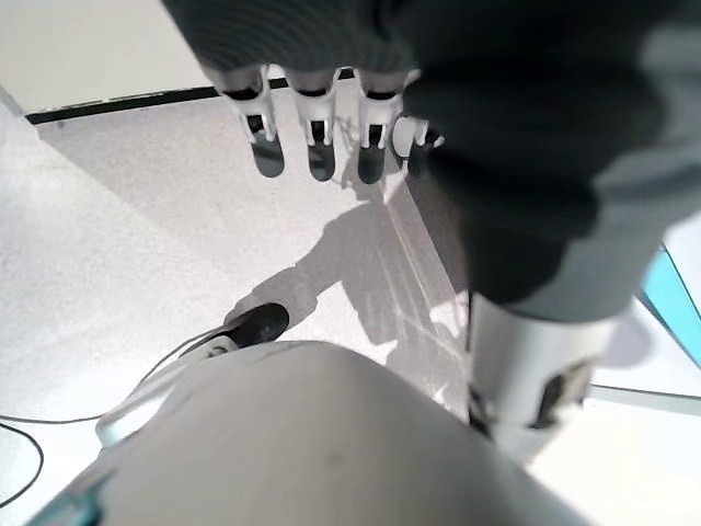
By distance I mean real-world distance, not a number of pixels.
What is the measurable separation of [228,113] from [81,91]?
246 mm

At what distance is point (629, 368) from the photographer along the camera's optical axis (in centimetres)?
47.6

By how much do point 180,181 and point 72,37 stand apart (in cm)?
24.2

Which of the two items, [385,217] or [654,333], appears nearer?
[654,333]

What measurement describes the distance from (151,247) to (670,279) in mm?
776

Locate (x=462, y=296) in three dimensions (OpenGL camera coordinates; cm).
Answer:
(26.5, -1.6, -76.5)

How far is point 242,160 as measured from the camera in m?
0.697

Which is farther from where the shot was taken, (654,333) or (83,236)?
(83,236)

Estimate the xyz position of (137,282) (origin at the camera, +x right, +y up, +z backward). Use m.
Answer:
(-0.376, 0.013, -0.612)

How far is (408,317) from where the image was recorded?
2.371 feet

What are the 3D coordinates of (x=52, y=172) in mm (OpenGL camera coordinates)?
(-527, 208, -610)

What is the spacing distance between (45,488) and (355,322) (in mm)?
560

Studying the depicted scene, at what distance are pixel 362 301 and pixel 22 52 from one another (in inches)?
26.27

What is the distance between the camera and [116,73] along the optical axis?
0.591 meters

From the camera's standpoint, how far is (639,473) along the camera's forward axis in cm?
74.2

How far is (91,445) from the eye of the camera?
542 mm

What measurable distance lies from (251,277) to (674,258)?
0.622 meters

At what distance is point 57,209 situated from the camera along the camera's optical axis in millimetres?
602

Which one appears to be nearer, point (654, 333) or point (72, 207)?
point (654, 333)

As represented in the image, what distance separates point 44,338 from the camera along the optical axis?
55.8cm

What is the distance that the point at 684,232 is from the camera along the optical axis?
0.369 m
